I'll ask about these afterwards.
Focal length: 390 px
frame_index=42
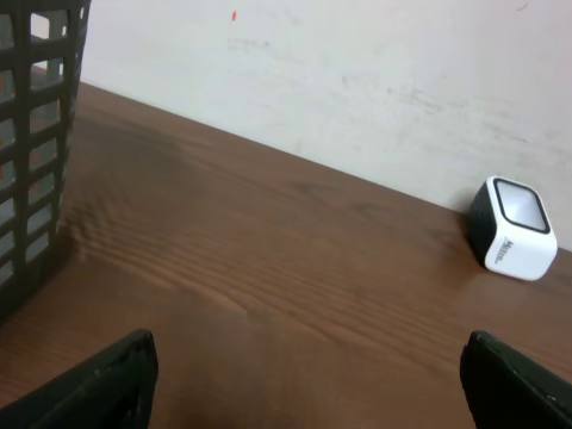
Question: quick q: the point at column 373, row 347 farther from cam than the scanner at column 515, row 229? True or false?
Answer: false

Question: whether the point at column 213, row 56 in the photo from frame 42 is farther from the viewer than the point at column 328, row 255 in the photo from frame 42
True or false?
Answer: true

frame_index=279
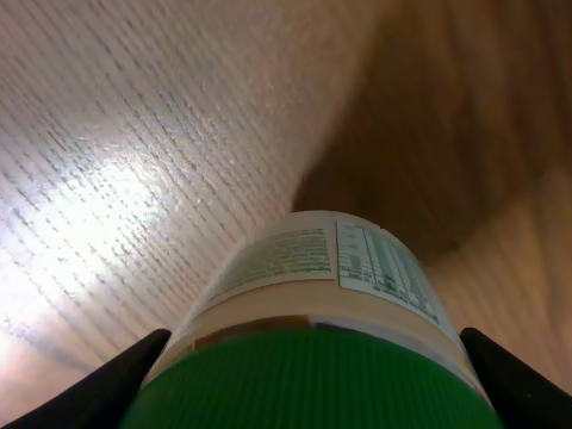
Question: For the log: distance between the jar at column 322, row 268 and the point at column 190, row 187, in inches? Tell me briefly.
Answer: Straight line: 3.2 inches.

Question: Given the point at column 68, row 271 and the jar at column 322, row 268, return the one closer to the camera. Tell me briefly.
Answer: Looks like the jar at column 322, row 268.

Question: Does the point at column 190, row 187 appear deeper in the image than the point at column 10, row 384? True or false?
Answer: false

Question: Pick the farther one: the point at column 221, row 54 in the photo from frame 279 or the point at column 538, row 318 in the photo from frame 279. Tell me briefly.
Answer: The farther one is the point at column 538, row 318 in the photo from frame 279.

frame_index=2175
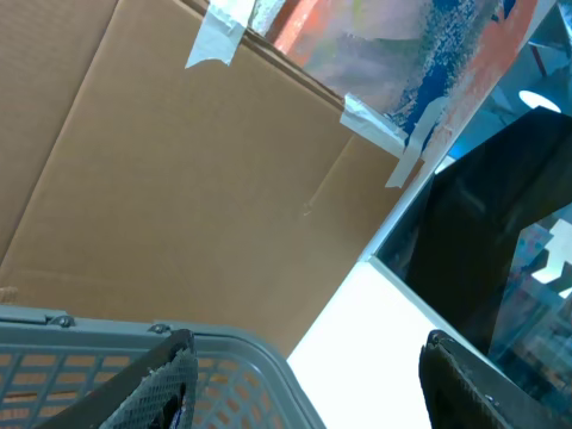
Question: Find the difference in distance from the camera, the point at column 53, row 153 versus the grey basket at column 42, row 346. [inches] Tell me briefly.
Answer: About 2.4 inches.

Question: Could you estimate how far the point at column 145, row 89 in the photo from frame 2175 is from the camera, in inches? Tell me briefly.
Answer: Looks like 17.1 inches.

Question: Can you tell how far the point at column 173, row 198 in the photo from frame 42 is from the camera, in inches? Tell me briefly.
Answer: I'd estimate 17.3 inches.

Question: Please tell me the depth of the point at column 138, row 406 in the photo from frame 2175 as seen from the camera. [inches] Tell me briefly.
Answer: About 2.6 inches.

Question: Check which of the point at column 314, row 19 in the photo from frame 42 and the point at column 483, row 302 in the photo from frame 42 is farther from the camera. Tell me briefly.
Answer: The point at column 314, row 19 in the photo from frame 42 is deeper.

